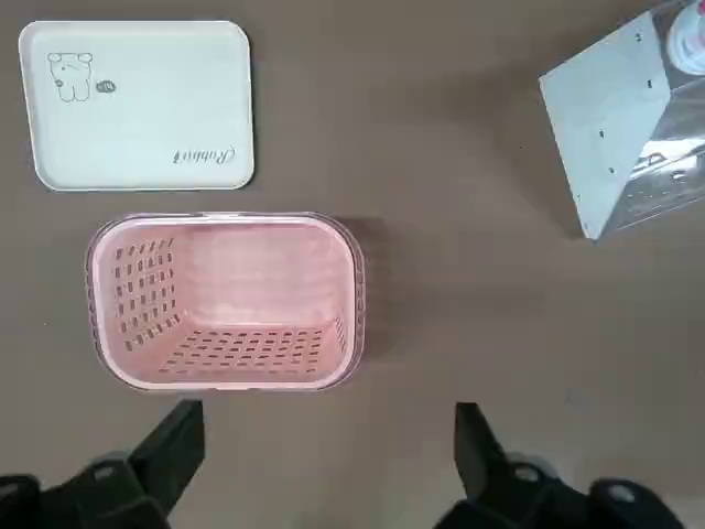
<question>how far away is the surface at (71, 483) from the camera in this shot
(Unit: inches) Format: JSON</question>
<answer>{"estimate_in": 3.7}</answer>
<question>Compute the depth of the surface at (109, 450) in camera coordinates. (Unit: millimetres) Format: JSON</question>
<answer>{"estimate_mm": 676}</answer>
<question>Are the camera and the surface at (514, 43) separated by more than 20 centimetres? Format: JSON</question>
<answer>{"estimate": true}</answer>
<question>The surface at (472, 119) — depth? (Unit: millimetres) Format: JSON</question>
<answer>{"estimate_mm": 597}</answer>
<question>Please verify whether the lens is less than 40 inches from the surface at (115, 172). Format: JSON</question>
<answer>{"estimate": true}</answer>
